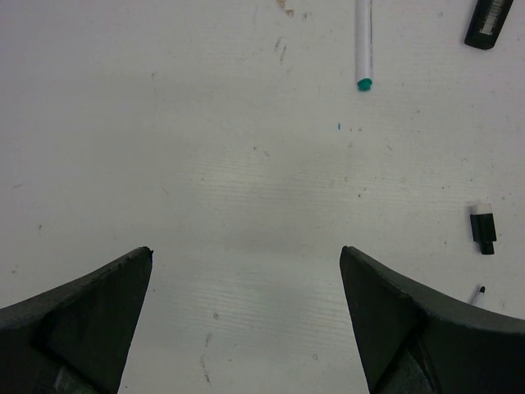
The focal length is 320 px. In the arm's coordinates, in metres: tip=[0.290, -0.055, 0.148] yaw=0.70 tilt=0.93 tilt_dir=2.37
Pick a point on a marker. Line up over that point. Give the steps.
Marker: pixel (365, 63)
Going straight down, the gripper lands at: (276, 239)
Gap right in the image ≈ 0.078 m
Gap up in the image ≈ 0.155 m
Image right, in the arm's axes = (cos(yaw), sin(yaw)) = (cos(0.70), sin(0.70)) = (0.765, 0.644)
Image up, in the arm's axes = (-sin(yaw), cos(yaw)) = (-0.644, 0.765)
Move = gap right · image right + gap up · image up = 0.078 · (0.765, 0.644) + 0.155 · (-0.644, 0.765) = (-0.040, 0.169) m
Target = tip + move = (0.290, -0.055) + (-0.040, 0.169) = (0.250, 0.114) m
Distance to move = √((-0.040)² + 0.169²) = 0.174 m
Lined up already (within 0.02 m)? 0.174 ≥ 0.02, so no
